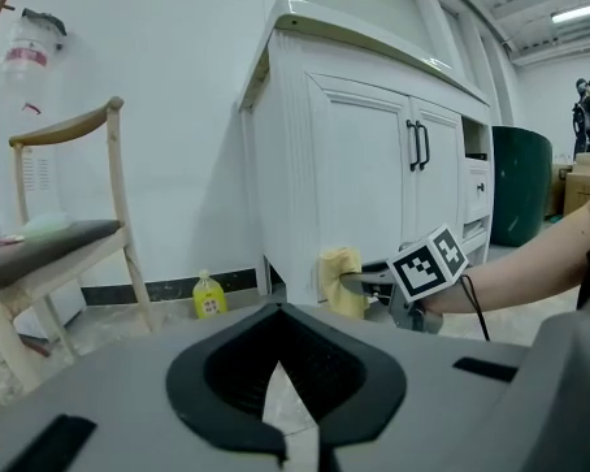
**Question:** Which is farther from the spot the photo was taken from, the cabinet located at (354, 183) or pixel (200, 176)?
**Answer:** Pixel (200, 176)

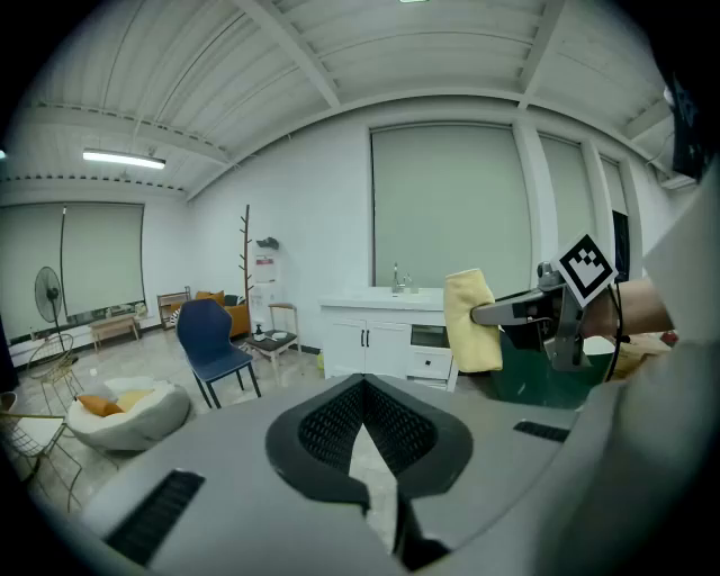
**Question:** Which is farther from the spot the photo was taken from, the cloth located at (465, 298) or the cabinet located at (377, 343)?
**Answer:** The cabinet

